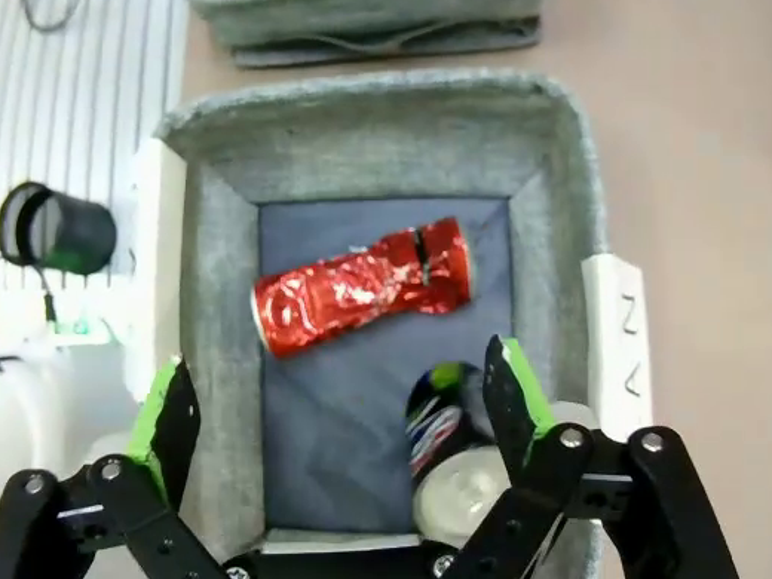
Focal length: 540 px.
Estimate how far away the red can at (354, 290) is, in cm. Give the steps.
Physical size ≈ 12.4 cm
Edges: (255, 318), (470, 259)
Size in pixels = √((470 - 255)² + (318 - 259)²) = 223 px
Depth = focal length · physical size / size in pixels = 540 · 12.4 / 223 = 30.0 cm
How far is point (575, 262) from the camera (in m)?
0.26
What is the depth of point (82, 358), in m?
0.43
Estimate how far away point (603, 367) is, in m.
0.22
